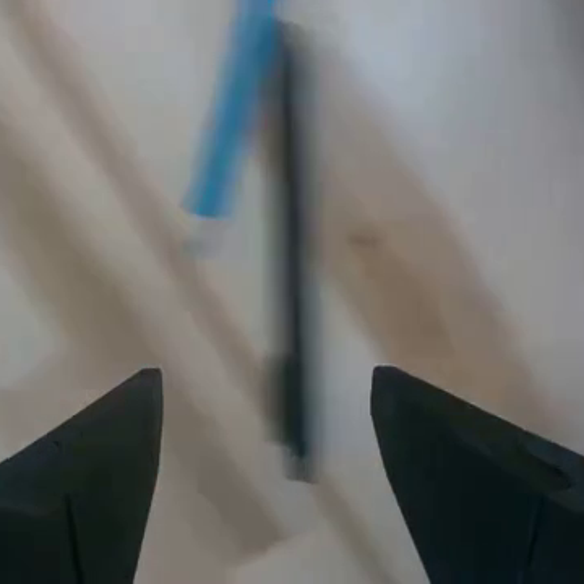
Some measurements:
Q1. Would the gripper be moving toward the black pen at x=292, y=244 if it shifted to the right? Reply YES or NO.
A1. YES

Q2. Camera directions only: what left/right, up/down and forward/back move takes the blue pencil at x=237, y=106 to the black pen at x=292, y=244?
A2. right 1.8 cm / down 4.3 cm / forward 0.6 cm

